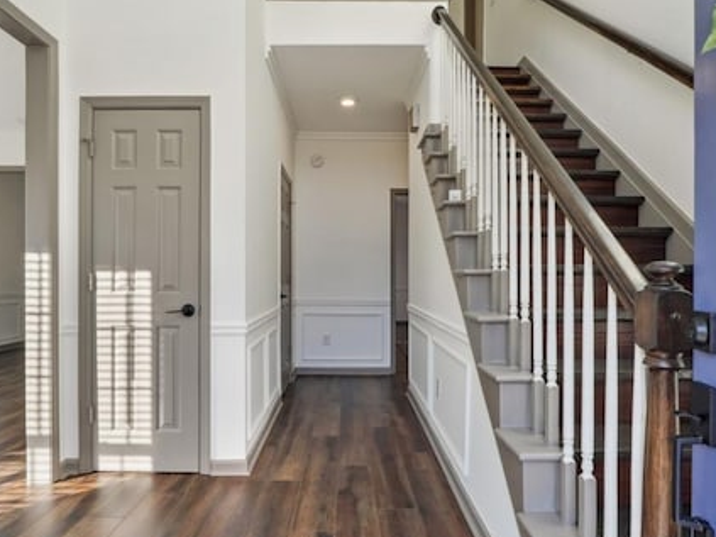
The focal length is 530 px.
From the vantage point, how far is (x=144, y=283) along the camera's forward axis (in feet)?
10.0

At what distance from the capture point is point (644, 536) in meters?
1.05

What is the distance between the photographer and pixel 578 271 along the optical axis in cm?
243

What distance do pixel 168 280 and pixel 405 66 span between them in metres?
2.50

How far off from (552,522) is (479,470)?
0.69 m

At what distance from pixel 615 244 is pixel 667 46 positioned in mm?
1989

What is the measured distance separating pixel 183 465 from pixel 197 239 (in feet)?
4.27

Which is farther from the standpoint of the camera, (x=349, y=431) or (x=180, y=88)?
(x=349, y=431)

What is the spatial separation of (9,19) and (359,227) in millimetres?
3871

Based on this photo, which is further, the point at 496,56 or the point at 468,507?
the point at 496,56

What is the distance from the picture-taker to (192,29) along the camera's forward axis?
3052 mm

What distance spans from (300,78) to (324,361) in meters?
2.98

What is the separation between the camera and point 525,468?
1.67 m

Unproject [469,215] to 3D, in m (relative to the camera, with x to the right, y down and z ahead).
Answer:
(0.57, -0.27, 2.74)

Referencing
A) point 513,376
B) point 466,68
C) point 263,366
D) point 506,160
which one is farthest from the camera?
point 263,366

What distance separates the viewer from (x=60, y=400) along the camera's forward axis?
294cm

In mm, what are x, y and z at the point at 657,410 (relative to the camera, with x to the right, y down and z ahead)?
(563, 269, 1021)

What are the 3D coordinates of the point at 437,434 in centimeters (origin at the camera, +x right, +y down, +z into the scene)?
(49, 104, 335)

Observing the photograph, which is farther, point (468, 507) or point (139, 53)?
point (139, 53)

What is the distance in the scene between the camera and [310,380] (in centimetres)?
559

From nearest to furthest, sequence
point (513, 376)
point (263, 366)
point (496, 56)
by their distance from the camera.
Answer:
point (513, 376) → point (263, 366) → point (496, 56)

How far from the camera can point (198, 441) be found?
3.02 m

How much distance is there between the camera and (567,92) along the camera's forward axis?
3842mm
